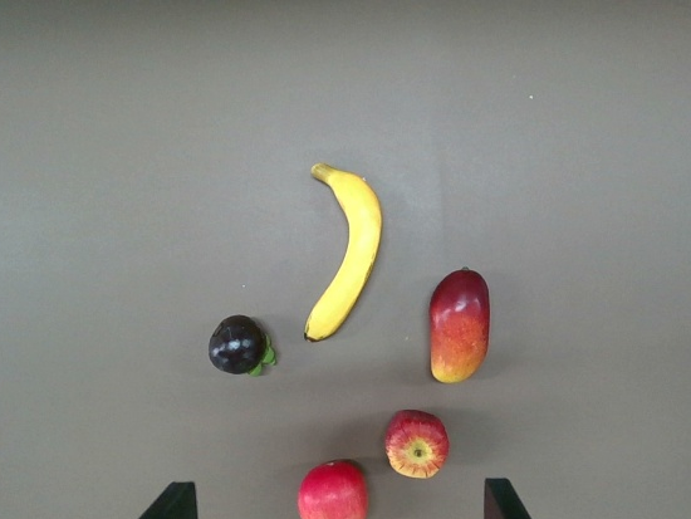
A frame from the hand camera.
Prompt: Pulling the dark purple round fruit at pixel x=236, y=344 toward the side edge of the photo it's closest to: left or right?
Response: Left

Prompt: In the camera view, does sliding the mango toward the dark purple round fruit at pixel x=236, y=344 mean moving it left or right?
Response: Left

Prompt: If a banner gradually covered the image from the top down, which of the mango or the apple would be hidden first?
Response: The mango

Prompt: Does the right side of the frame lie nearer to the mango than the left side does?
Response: Yes

